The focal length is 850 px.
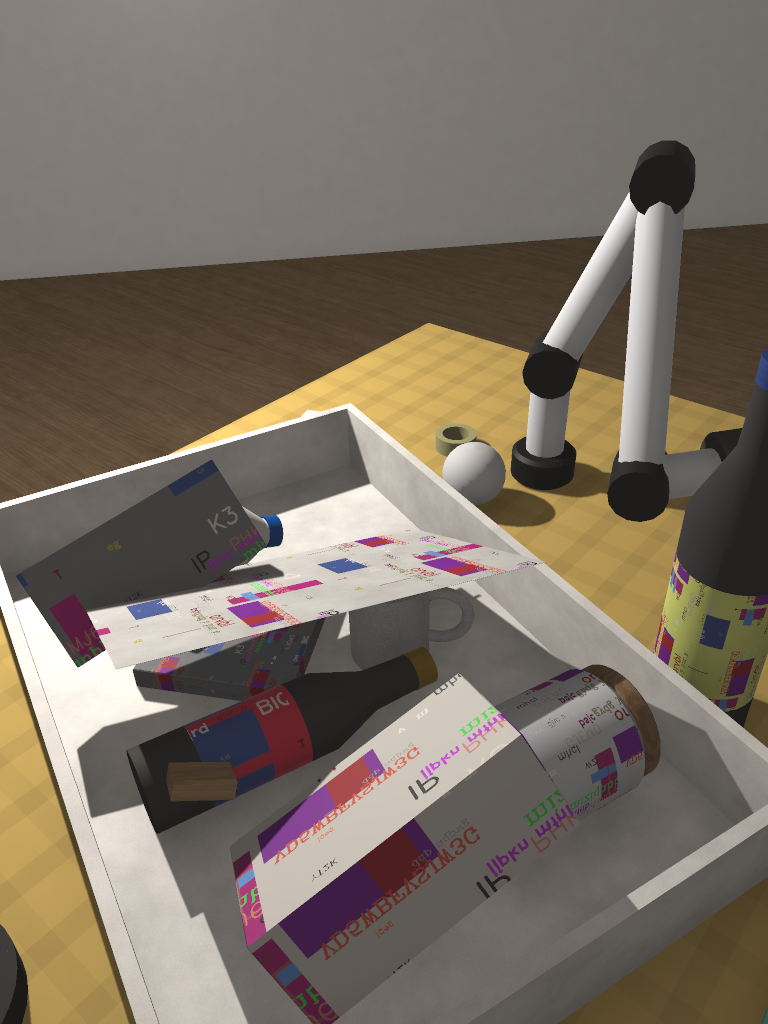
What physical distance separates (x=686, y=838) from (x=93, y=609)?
1.478 ft

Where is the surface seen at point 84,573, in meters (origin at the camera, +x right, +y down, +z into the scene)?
(-0.225, 0.046, 0.639)

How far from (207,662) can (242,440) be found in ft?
0.91

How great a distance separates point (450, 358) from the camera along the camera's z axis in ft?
3.98

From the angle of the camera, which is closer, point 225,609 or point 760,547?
point 760,547

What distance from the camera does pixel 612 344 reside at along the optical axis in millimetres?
2983

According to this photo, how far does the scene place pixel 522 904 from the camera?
1.771 feet

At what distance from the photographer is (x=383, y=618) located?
666 millimetres

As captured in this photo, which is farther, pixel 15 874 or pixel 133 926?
pixel 15 874

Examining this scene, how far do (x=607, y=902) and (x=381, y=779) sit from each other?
194 millimetres

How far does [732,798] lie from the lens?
57.8cm

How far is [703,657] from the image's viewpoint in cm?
59.4

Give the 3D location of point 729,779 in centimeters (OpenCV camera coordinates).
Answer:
(23.3, 18.0, 57.4)

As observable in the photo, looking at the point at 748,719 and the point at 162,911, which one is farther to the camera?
the point at 748,719

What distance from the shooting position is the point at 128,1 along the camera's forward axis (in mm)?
3163

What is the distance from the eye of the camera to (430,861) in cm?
42.1

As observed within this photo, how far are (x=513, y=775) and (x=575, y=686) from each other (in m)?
0.16
